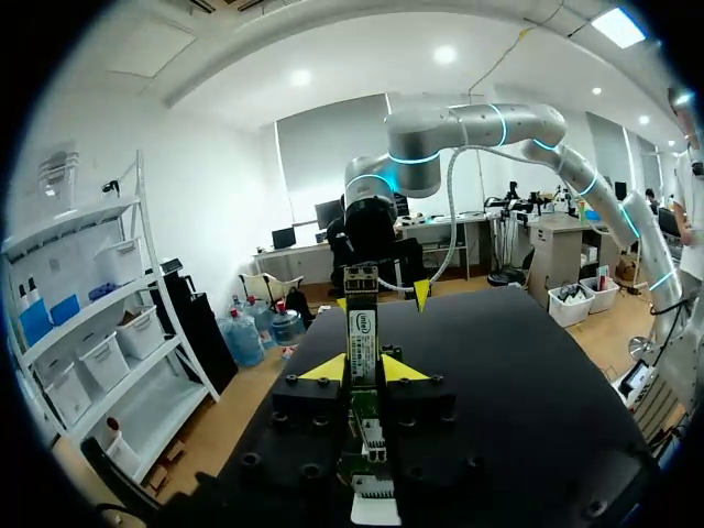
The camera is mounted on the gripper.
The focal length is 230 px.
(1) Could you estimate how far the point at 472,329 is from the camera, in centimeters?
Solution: About 51.4 cm.
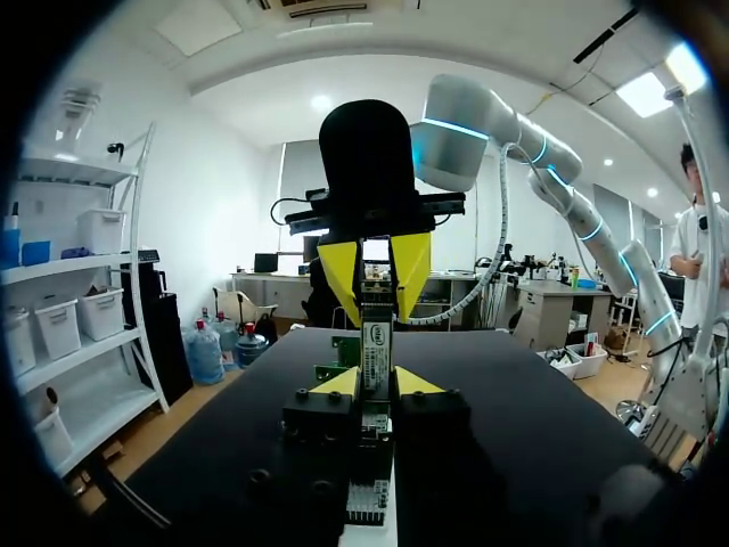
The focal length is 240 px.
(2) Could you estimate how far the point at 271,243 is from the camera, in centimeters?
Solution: About 312.6 cm.
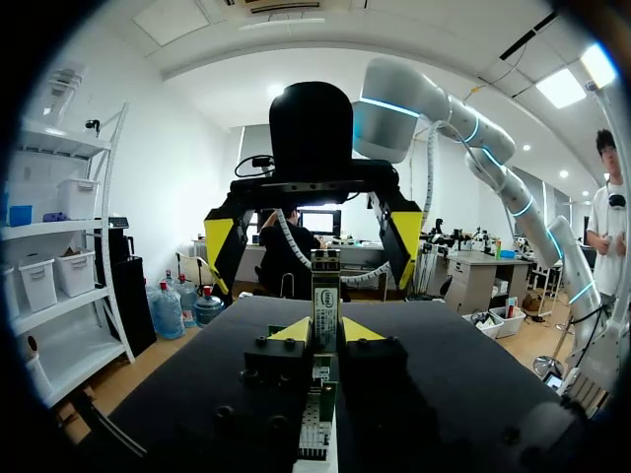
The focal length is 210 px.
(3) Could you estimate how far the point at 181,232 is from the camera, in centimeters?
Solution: About 213.9 cm.
